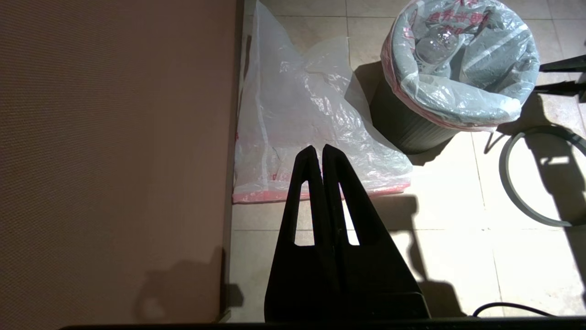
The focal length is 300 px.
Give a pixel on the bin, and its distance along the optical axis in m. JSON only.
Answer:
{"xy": [403, 130], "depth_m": 0.655}

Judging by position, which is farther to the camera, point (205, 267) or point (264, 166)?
point (264, 166)

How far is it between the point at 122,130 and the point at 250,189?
0.42 metres

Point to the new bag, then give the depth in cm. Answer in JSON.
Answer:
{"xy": [302, 119], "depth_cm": 66.5}

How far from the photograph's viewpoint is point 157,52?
32.8cm

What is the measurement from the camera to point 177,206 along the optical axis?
38.3 centimetres

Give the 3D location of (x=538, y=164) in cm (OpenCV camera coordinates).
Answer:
(61.7, -0.8, 75.2)

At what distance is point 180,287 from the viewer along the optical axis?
403 millimetres

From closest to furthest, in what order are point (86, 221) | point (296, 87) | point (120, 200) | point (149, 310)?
point (86, 221) → point (120, 200) → point (149, 310) → point (296, 87)

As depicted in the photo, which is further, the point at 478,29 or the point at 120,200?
the point at 478,29

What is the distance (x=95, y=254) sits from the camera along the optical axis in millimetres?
236

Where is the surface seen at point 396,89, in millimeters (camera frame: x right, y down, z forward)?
(173, -130, 500)

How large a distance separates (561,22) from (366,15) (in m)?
0.59

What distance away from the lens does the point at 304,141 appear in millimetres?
692

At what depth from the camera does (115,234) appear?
0.26m

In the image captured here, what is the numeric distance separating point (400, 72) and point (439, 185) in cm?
36.9

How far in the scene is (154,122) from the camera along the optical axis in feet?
1.05

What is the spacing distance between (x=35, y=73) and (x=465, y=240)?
795mm

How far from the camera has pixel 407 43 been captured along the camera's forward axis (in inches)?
20.10
